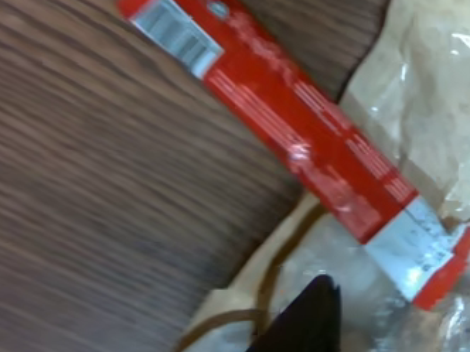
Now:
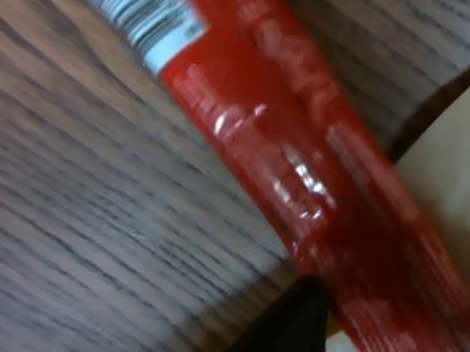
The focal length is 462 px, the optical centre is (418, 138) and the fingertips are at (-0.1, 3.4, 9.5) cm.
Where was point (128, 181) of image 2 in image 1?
[190, 147]
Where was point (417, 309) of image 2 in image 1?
[362, 178]
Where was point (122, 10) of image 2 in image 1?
[177, 47]
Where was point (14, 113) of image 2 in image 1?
[123, 117]
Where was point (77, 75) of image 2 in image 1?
[156, 89]
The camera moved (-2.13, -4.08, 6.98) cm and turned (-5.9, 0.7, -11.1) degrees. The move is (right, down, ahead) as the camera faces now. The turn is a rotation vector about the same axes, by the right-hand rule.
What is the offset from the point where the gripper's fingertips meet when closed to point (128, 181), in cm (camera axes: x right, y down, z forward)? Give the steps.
Match in image 1: (190, 147)
Lens distortion: small
Without the rotation = (190, 147) rotated by (5.9, -0.7, 11.1) degrees = (188, 54)
Disparity in y = 54 − 181 = -127 px
Pixels from centre = 54 − 138 = -84 px
Depth = (focal length × move down − pixels from centre × move ahead) / disparity = (462 × (-4.08) − (-84) × 6.98) / (-127) = (-1884.96 − (-586.32)) / (-127) = -1298.64 / (-127) = 10.2 cm
Right of the camera = (x − centre x) × depth / focal length = (128 − 418) × 10.2 / 462 = -6.4 cm
Down from the camera = (y − centre y) × depth / focal length = (181 − 138) × 10.2 / 462 = 0.9 cm
Offset = (right, down, depth) − fingertips = (-6.4, 0.9, 10.2) − (-0.1, 3.4, 9.5) = (-6.3, -2.5, 0.7) cm
Is that point where the fingertips would close? no
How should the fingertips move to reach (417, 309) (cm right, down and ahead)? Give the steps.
Match in image 1: (362, 178)
Lens distortion: small
Without the rotation = (362, 178) rotated by (5.9, -0.7, 11.1) degrees = (354, 119)
Disparity in y = 119 − 309 = -190 px
Pixels from centre = 119 − 138 = -19 px
Depth = (focal length × move down − pixels from centre × move ahead) / disparity = (462 × (-4.08) − (-19) × 6.98) / (-190) = (-1884.96 − (-132.62)) / (-190) = -1752.34 / (-190) = 9.2 cm
Right of the camera = (x − centre x) × depth / focal length = (417 − 418) × 9.2 / 462 = 0.0 cm
Down from the camera = (y − centre y) × depth / focal length = (309 − 138) × 9.2 / 462 = 3.4 cm
Offset = (right, down, depth) − fingertips = (0.0, 3.4, 9.2) − (-0.1, 3.4, 9.5) = (0.1, 0.0, -0.3) cm
Is that point where the fingertips would close? yes
